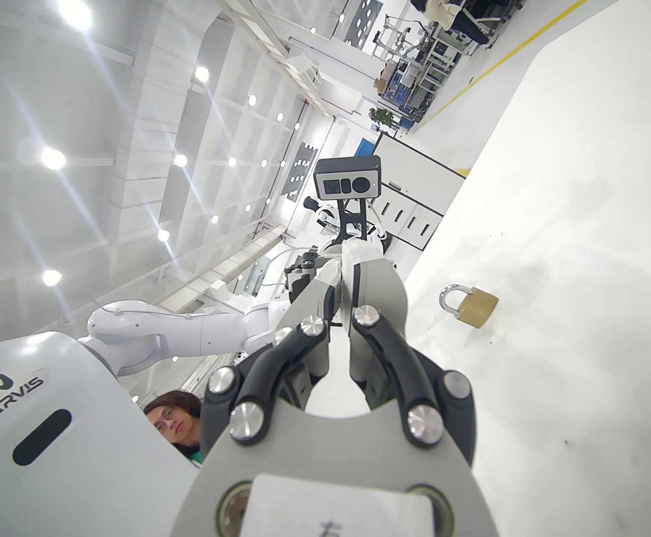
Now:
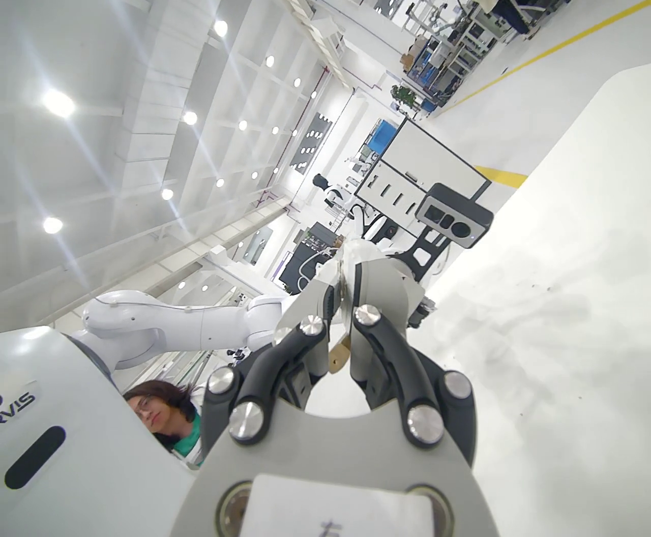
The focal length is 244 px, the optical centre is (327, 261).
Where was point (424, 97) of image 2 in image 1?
[401, 115]
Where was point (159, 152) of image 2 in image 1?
[153, 196]
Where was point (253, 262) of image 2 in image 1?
[254, 294]
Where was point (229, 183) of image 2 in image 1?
[223, 219]
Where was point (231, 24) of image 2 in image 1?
[211, 70]
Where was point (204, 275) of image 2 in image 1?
[207, 310]
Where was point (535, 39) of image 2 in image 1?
[495, 47]
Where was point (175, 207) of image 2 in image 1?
[172, 247]
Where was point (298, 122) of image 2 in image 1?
[285, 153]
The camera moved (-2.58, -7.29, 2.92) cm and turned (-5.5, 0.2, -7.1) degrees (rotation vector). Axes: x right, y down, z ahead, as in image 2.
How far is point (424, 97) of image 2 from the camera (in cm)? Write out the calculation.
Match in image 1: (401, 115)
Lens distortion: too large to triangulate
Depth ~ 547.9 cm
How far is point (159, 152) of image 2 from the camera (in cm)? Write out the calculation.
Match in image 1: (153, 196)
Lens distortion: too large to triangulate
Depth ~ 336.6 cm
